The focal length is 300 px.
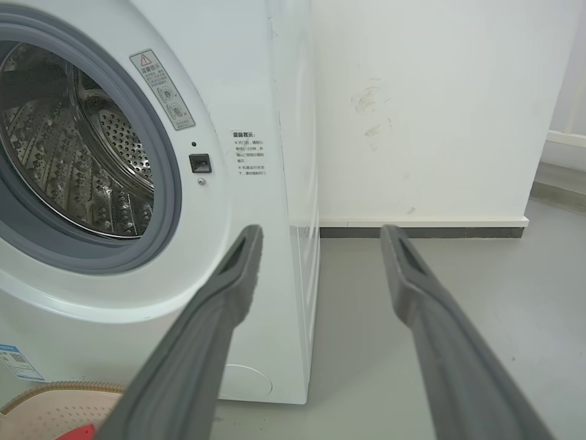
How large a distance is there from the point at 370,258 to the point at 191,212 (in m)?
0.69

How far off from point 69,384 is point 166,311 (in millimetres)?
208

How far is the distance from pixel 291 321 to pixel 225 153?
25.9 cm

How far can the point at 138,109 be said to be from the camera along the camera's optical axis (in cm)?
33.4

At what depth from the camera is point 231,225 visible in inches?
14.61

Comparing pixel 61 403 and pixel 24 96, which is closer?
pixel 61 403

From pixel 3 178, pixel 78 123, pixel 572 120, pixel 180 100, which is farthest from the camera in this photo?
pixel 572 120

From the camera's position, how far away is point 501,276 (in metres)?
0.81

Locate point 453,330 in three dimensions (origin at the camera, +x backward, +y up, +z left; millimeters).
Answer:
(-69, -27, -39)

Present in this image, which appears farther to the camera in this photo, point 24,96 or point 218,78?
point 24,96

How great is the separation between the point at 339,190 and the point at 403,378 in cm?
58.2

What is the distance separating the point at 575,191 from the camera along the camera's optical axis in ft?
3.61

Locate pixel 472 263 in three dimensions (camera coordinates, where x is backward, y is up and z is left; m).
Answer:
(-0.875, -0.133, -0.547)

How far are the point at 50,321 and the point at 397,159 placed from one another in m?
0.90

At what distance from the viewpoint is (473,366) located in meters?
0.06

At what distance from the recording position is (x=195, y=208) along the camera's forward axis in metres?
0.39

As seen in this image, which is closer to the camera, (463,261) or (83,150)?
(83,150)

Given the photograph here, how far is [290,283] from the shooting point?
40.7 cm

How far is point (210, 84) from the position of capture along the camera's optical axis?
0.29m

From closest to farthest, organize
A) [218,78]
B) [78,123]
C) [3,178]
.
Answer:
1. [218,78]
2. [3,178]
3. [78,123]

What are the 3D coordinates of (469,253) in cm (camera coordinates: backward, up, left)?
(-91.9, -10.8, -56.2)

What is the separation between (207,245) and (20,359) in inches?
20.07

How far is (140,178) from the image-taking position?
2.762ft
